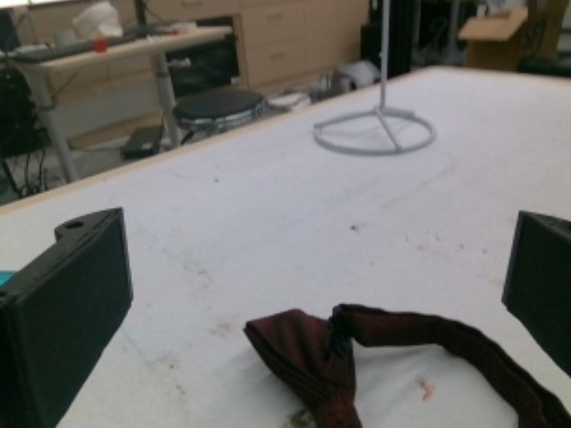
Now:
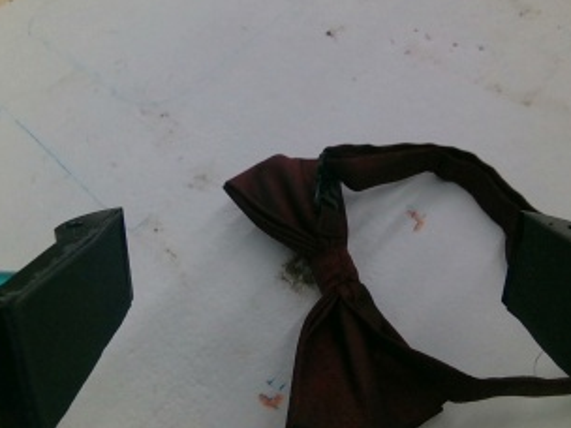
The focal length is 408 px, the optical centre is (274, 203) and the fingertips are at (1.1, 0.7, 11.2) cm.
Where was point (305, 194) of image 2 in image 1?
[317, 344]
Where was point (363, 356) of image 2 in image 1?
out of view
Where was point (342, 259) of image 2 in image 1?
[347, 407]
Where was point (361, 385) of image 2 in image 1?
out of view
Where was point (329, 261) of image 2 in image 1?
[334, 408]
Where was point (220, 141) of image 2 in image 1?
[247, 298]
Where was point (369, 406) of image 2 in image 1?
out of view
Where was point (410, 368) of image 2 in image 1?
out of view
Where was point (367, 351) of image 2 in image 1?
out of view
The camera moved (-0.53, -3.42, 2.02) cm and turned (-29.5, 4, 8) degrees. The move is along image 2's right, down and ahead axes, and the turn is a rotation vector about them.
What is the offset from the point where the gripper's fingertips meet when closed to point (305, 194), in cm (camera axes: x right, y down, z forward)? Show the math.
Same point in image 1: (317, 344)
Lens distortion: small
Without the rotation = (317, 344) rotated by (29.5, -4, -8) degrees = (291, 123)
Shift in y = 123 - 194 = -71 px
Pixels from centre = 123 - 203 = -80 px
Depth = (focal length * move down - pixels from centre * move ahead) / shift = (408 * (-3.42) - (-80) * 2.02) / (-71) = (-1395.36 - (-161.6)) / (-71) = -1233.76 / (-71) = 17.4 cm
Right of the camera = (x - centre x) * depth / focal length = (305 - 274) * 17.4 / 408 = 1.3 cm
Down from the camera = (y - centre y) * depth / focal length = (194 - 203) * 17.4 / 408 = -0.4 cm
From the fingertips = (right, down, depth) - fingertips = (1.3, -0.4, 17.4) - (1.1, 0.7, 11.2) = (0.2, -1.1, 6.2) cm
Is that point where the fingertips would close? no
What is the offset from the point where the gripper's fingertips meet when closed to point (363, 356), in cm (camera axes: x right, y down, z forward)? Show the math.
Same point in image 1: out of view, so can't triangulate
Depth: about 14.1 cm
Right of the camera = (x - centre x) * depth / focal length = (363 - 274) * 14.1 / 408 = 3.1 cm
Down from the camera = (y - centre y) * depth / focal length = (356 - 203) * 14.1 / 408 = 5.3 cm
From the fingertips = (right, down, depth) - fingertips = (3.1, 5.3, 14.1) - (1.1, 0.7, 11.2) = (2.0, 4.6, 2.9) cm
Is that point where the fingertips would close? no
